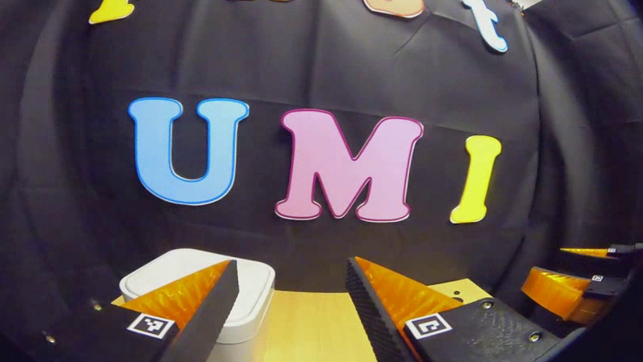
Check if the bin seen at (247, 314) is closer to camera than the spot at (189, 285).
No
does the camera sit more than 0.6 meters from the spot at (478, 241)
Yes
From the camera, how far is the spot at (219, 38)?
Approximately 0.53 meters
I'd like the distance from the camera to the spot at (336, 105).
Approximately 0.59 meters
